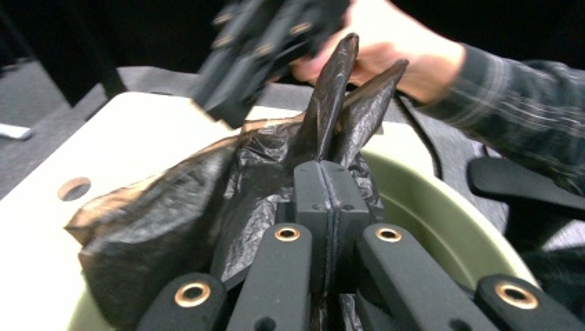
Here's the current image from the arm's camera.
| the surface at (457, 224) distance from lens | 17.6 cm |
| dist the surface at (428, 185) to the surface at (123, 75) | 199.9 cm |
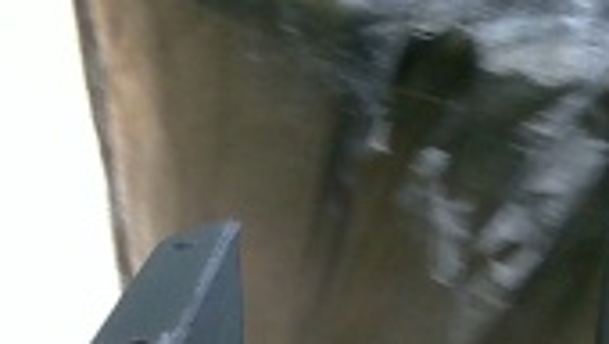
| the bag seen at (528, 159) distance from lens | 11.8 cm |
| dist the surface at (592, 238) to the bag seen at (528, 159) | 1.8 cm |
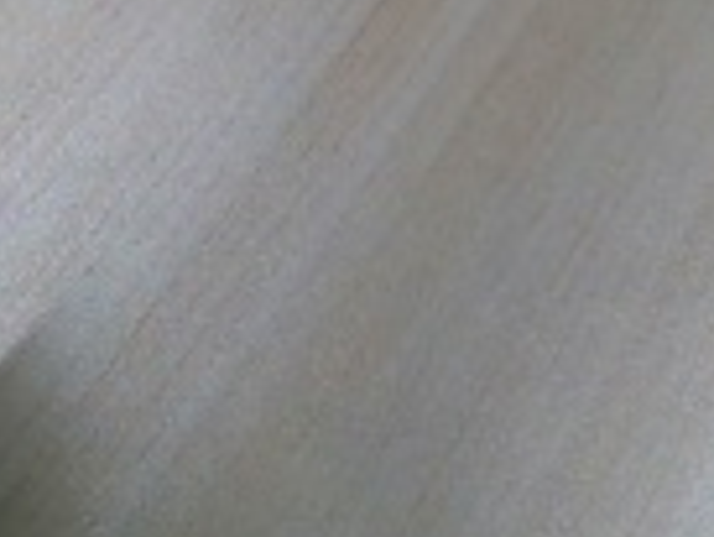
| the table seen at (377, 13) distance from lens | 11.6 cm |
| dist the surface at (388, 523) to the table seen at (377, 13) | 5.2 cm |
